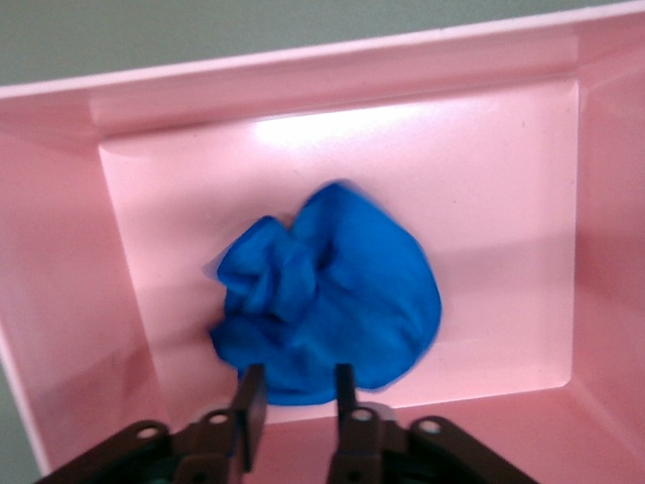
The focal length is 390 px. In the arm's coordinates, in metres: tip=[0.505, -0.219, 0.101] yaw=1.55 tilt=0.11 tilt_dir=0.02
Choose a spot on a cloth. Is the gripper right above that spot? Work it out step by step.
Cloth: at (337, 287)
Going straight down, the gripper lands at: (305, 314)
Error right in the image: about 0.020 m
Error up in the image: about 0.015 m
Image right, in the arm's axes = (cos(yaw), sin(yaw)) = (cos(1.55), sin(1.55)) = (0.021, 1.000)
Image up, in the arm's axes = (-sin(yaw), cos(yaw)) = (-1.000, 0.021)
Move = error right * image right + error up * image up = 0.020 * (0.021, 1.000) + 0.015 * (-1.000, 0.021) = (-0.015, 0.020) m
New position = tip + move = (0.505, -0.219) + (-0.015, 0.020) = (0.490, -0.199) m
Length of the move = sqrt((-0.015)^2 + 0.020^2) = 0.025 m
Lined up (within 0.02 m)? 0.025 >= 0.02, so no
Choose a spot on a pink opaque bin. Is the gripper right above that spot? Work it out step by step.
Pink opaque bin: at (496, 135)
Going straight down, the gripper lands at: (305, 314)
Error right in the image: about 0.120 m
Error up in the image: about 0.106 m
Image right, in the arm's axes = (cos(yaw), sin(yaw)) = (cos(1.55), sin(1.55)) = (0.021, 1.000)
Image up, in the arm's axes = (-sin(yaw), cos(yaw)) = (-1.000, 0.021)
Move = error right * image right + error up * image up = 0.120 * (0.021, 1.000) + 0.106 * (-1.000, 0.021) = (-0.103, 0.122) m
New position = tip + move = (0.505, -0.219) + (-0.103, 0.122) = (0.402, -0.097) m
Length of the move = sqrt((-0.103)^2 + 0.122^2) = 0.160 m
Lined up (within 0.02 m)? 0.160 >= 0.02, so no
